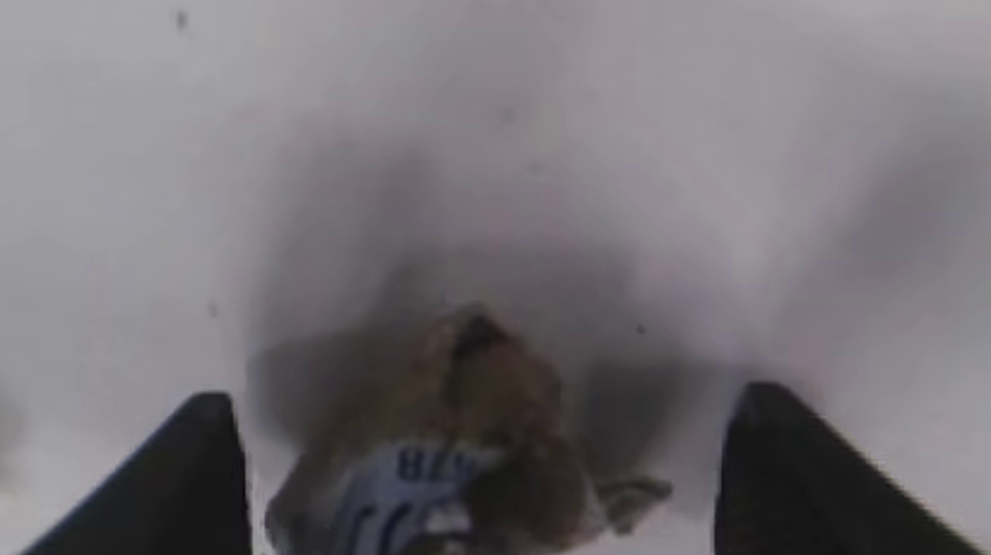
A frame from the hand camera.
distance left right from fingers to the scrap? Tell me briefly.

0.2 inches left.

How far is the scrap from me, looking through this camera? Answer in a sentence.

It's roughly 4.0 inches from the lens.

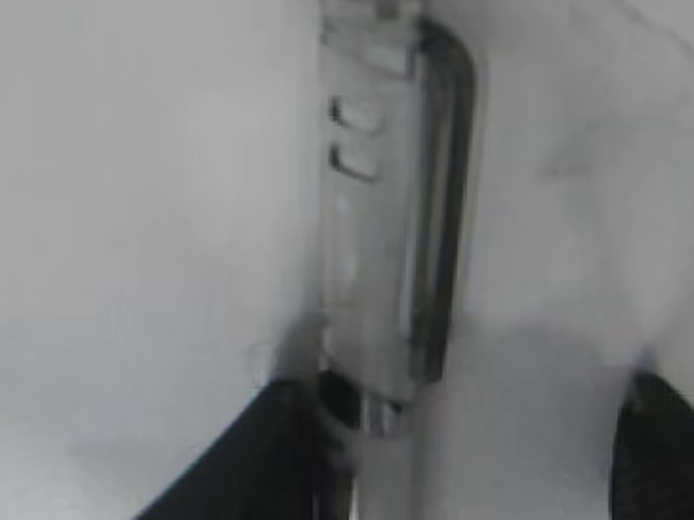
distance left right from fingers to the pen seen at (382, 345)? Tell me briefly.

0.3 inches left.

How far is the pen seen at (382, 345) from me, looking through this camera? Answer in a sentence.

It's roughly 4.1 inches from the lens.

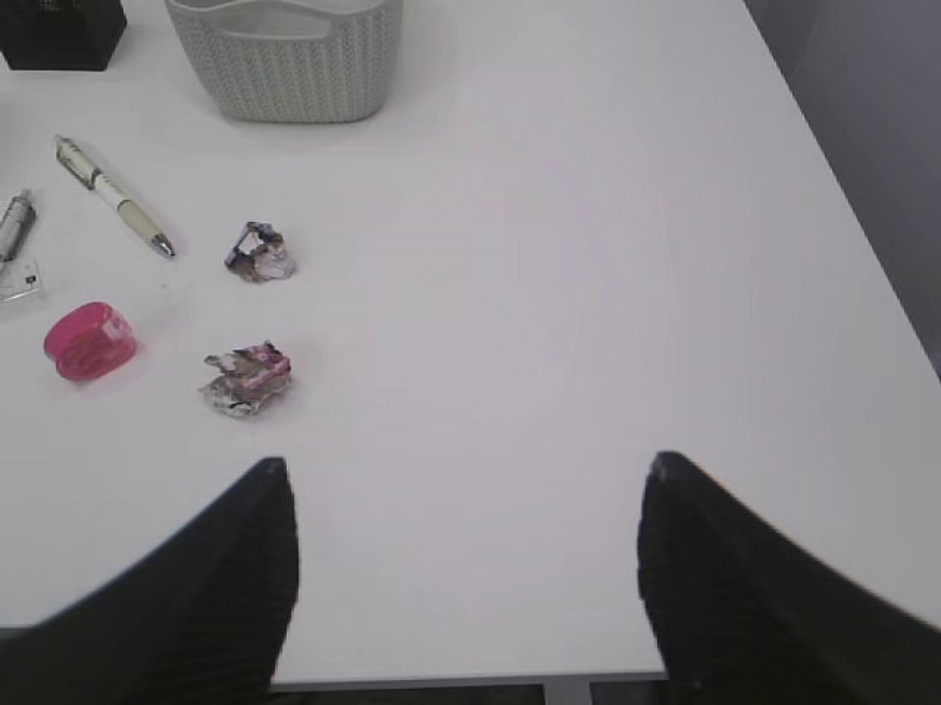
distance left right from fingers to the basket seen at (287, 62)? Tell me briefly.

4.3 inches left.

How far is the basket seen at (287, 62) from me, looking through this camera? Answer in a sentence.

It's roughly 18.6 inches from the lens.

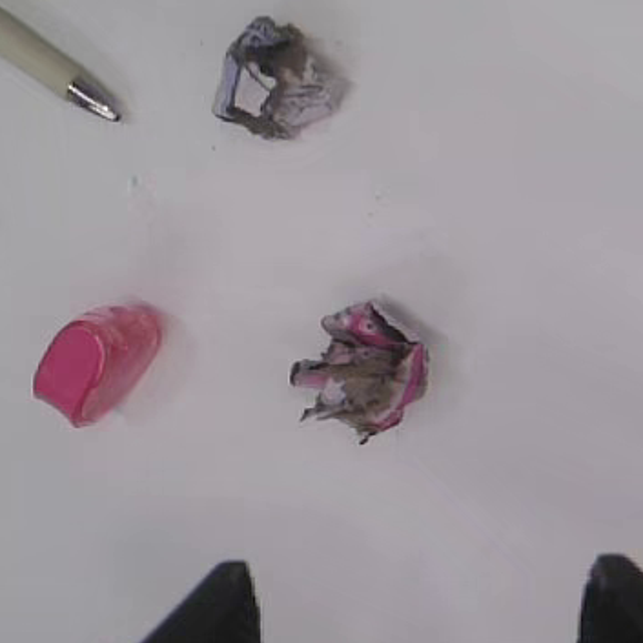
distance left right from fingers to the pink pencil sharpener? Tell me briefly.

3.6 inches left.

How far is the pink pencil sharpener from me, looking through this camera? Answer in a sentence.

It's roughly 10.6 inches from the lens.

